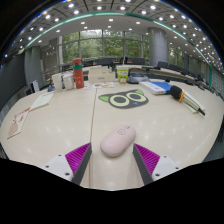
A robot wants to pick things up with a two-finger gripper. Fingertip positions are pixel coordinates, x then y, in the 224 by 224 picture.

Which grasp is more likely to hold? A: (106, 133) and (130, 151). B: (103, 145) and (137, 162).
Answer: A

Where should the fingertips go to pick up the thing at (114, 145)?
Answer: [[108, 133], [131, 148]]

